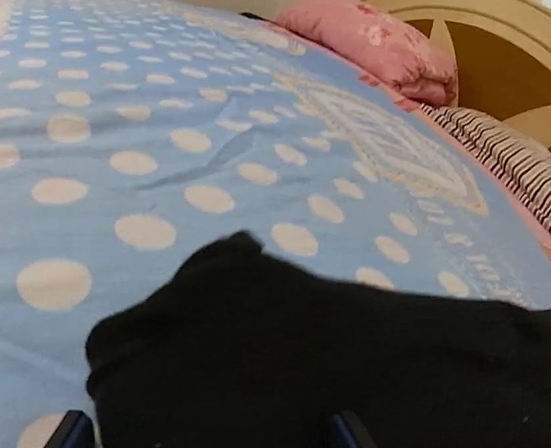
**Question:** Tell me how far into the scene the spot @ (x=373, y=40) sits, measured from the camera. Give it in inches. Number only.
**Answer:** 41.1

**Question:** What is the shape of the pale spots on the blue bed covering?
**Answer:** The pale spots are round, appearing as ovals from this angle.

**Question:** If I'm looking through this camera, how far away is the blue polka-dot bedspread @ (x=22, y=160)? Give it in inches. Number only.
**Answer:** 8.0

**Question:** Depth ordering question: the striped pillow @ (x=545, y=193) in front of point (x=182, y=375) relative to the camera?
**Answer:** No.

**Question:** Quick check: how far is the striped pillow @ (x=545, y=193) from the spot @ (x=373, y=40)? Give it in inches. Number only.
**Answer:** 23.9

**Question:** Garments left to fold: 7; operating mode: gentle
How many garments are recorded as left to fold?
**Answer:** There are 7 garments left to fold.

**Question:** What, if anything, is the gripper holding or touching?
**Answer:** Nothing clearly gripped; black fabric is beside its tips

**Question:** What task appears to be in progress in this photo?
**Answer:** A laundry task, such as folding or arranging clothing, appears to be in progress.

